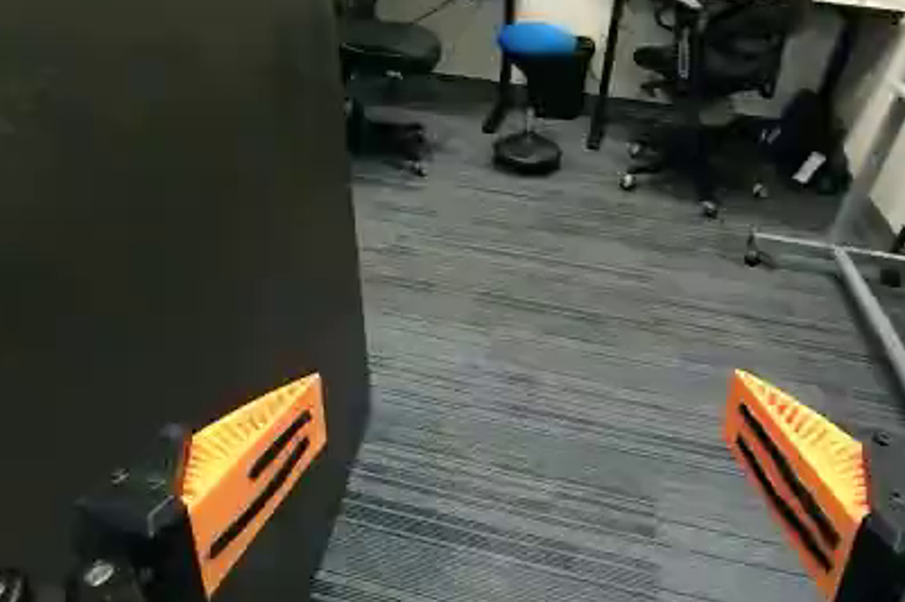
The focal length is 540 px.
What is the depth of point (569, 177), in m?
2.470
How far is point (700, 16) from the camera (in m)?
1.949
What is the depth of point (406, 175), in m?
2.363
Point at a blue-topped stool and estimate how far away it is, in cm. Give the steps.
Pixel: (528, 44)
Endpoints: (541, 174), (547, 24)
Apparent size = √((547 − 541)² + (174 − 24)²) = 150 px
True size ≈ 62.3 cm
Distance from the camera = focal length × true size / apparent size = 540 × 62.3 / 150 = 224.3 cm
